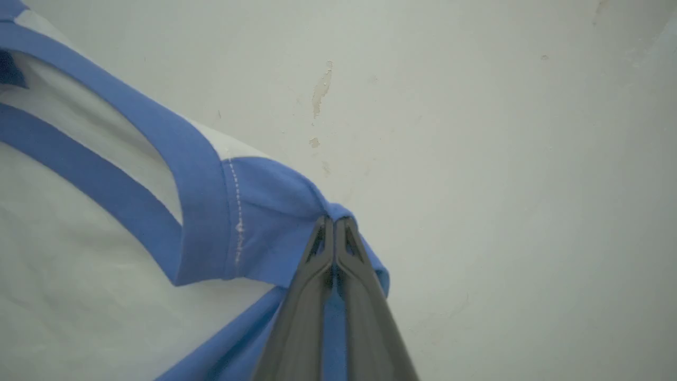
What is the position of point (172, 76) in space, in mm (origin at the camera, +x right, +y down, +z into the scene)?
(-311, -214, 486)

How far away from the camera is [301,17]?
453mm

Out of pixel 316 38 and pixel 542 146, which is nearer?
pixel 542 146

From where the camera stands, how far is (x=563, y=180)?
381mm

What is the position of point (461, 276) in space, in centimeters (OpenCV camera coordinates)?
(20.6, 14.3, 42.6)

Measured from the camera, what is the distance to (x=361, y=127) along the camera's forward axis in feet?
1.42

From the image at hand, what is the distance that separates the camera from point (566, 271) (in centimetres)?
37.7

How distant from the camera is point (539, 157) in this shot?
38.0 centimetres

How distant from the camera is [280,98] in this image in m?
0.46

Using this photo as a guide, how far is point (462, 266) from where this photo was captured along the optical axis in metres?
0.43

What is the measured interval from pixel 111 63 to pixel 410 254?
681mm

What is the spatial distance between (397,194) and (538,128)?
0.767 feet

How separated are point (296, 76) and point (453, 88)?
258 mm

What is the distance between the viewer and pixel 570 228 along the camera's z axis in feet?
1.22

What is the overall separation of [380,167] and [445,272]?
0.20m

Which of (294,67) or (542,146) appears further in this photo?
(294,67)

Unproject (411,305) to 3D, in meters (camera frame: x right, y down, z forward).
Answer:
(0.123, 0.190, 0.428)

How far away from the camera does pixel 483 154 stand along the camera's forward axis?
41.1 centimetres

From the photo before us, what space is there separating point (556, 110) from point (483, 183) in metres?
0.14

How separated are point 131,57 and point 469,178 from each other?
2.201 ft
